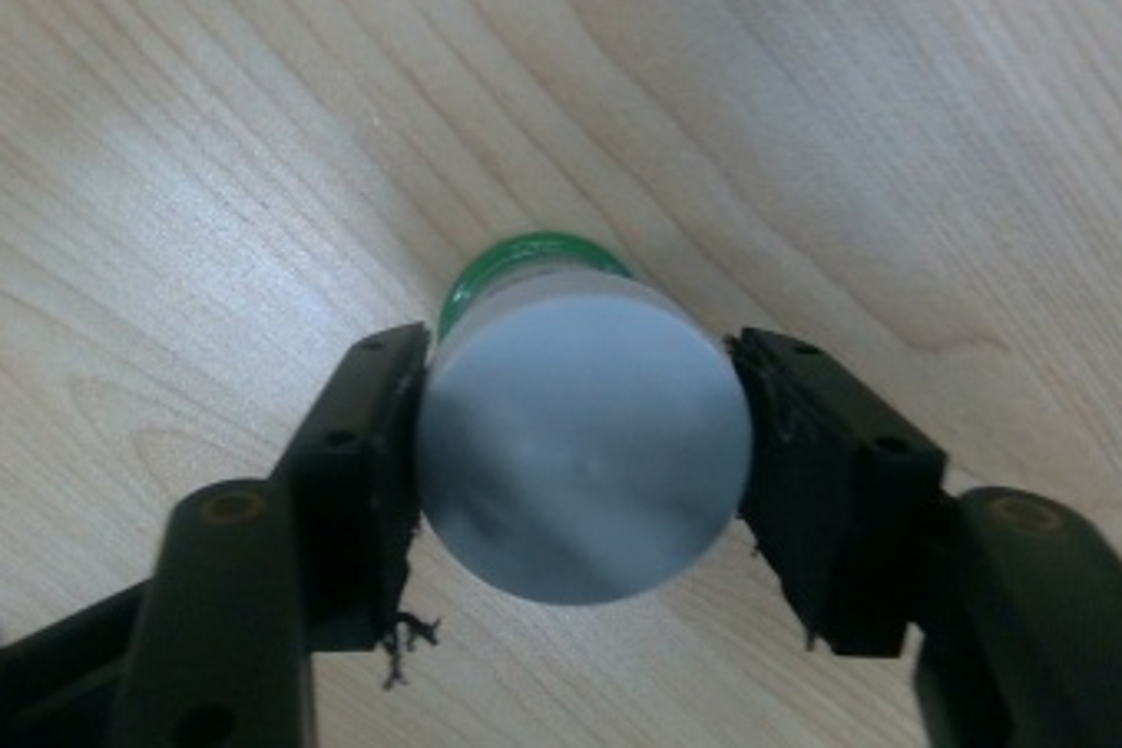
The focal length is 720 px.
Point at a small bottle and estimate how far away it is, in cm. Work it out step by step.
Pixel: (577, 435)
Edges: (464, 561), (671, 303)
Apparent size = sqrt((671 - 464)**2 + (561 - 303)**2) = 331 px
Physical size ~ 4.0 cm
Distance = focal length * physical size / apparent size = 720 * 4.0 / 331 = 8.7 cm
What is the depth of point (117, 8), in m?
0.114
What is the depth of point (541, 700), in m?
0.158
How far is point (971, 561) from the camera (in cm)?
6.6
